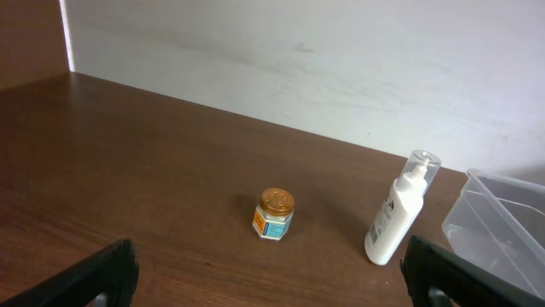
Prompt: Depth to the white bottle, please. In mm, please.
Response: roughly 289mm

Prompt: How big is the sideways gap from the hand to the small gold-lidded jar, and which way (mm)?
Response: right: 1mm

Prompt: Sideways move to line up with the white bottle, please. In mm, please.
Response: right: 129mm

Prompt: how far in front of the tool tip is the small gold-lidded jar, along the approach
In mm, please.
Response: roughly 172mm

